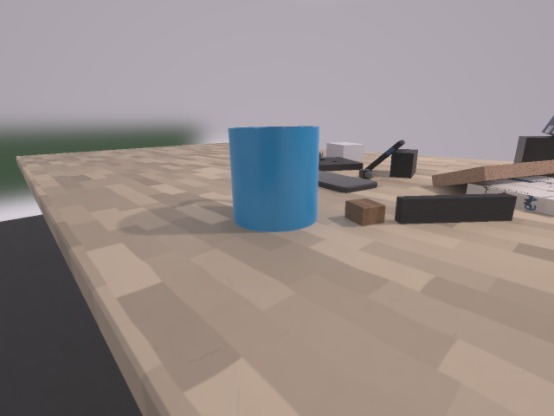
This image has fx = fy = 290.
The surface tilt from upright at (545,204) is 1 deg.
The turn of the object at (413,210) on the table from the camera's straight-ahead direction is 88 deg.
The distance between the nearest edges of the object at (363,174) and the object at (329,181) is 3 centimeters.
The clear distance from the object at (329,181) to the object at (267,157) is 9 centimeters.
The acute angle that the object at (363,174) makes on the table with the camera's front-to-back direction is 11 deg.
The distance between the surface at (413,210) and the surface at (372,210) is 4 centimeters.
